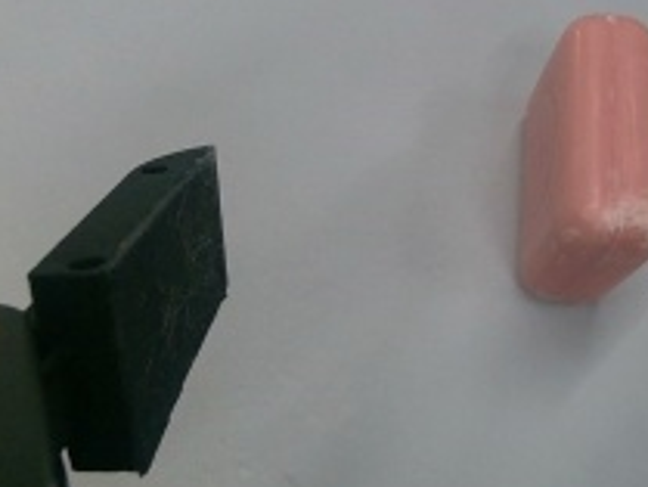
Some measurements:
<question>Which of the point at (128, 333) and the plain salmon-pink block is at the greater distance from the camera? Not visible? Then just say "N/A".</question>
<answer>The plain salmon-pink block.</answer>
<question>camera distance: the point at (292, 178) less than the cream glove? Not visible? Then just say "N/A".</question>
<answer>N/A</answer>
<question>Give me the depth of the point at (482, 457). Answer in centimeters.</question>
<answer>19.1 cm.</answer>
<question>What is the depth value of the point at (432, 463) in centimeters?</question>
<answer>19.1 cm.</answer>
